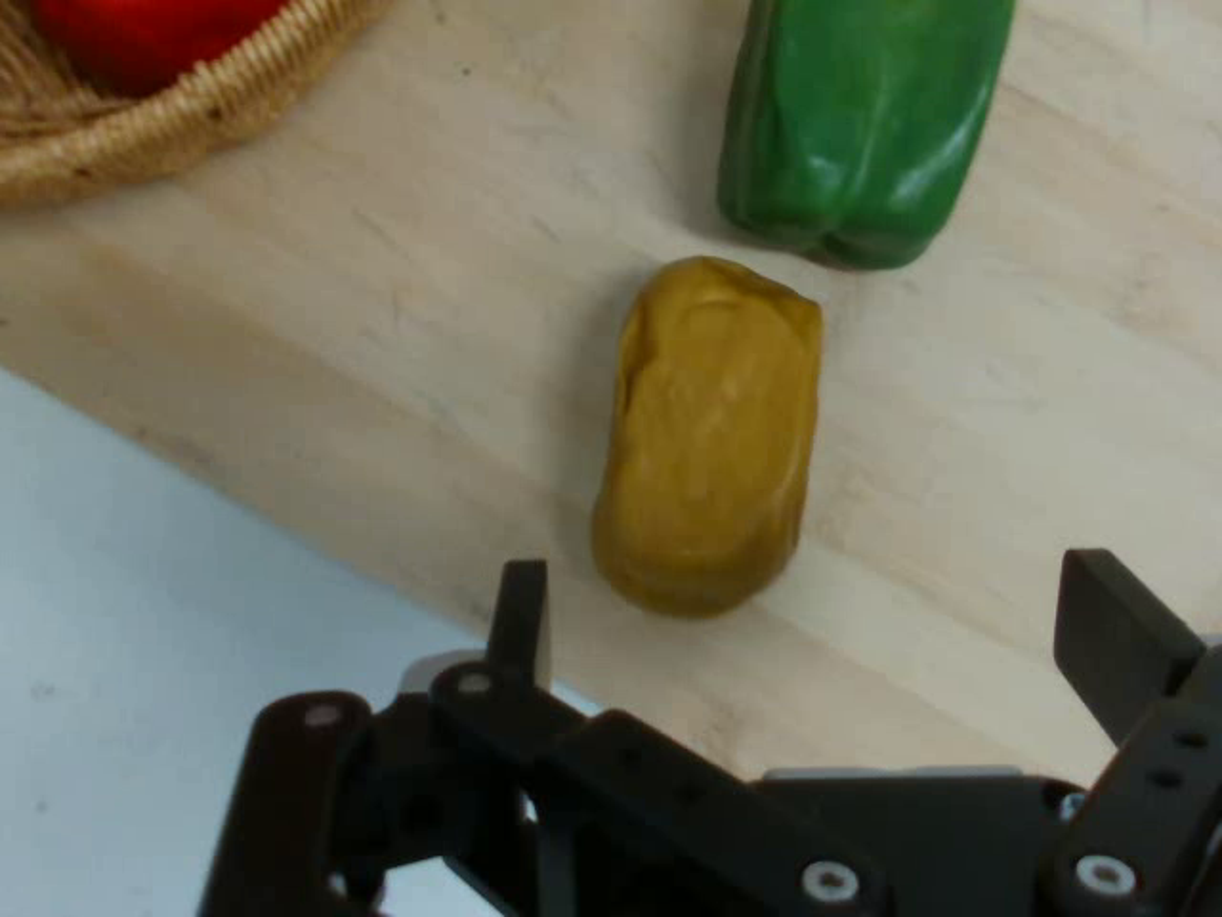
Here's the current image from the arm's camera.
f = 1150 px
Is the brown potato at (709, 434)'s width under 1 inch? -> No.
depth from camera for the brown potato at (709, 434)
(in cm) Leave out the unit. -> 27.7
